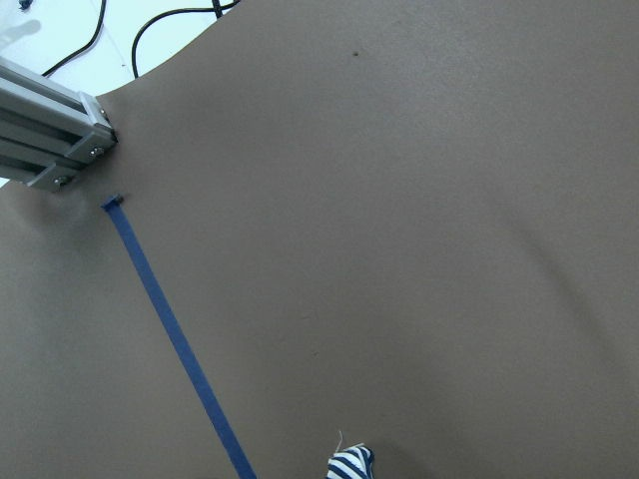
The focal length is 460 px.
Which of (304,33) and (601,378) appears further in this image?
(304,33)

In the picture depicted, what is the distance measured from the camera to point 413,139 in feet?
0.862

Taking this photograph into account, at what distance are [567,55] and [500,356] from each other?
0.163 meters

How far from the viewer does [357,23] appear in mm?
277

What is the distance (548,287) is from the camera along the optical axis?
0.237 metres

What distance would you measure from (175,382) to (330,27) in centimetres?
24.0

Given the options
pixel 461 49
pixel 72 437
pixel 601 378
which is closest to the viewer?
pixel 601 378

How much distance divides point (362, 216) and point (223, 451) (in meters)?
0.164

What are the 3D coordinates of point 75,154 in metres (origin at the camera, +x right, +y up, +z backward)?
(-0.158, 0.054, -0.296)

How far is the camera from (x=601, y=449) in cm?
22.5

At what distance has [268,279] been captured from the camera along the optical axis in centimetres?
27.9

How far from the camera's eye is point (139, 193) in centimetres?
30.8

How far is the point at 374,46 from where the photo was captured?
27.3 centimetres

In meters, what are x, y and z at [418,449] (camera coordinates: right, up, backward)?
(0.053, -0.114, -0.248)

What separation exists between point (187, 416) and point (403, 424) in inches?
5.24

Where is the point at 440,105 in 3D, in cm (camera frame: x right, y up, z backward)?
(6.8, 7.5, -26.0)

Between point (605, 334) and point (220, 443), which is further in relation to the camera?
point (220, 443)

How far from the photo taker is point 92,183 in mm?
317

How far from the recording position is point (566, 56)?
0.244 m

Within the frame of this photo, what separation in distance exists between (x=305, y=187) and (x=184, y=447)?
0.177 meters

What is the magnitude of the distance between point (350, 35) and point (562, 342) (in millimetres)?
209

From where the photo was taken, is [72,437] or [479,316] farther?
[72,437]

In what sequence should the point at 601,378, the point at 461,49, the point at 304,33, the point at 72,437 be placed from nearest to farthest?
the point at 601,378 → the point at 461,49 → the point at 304,33 → the point at 72,437
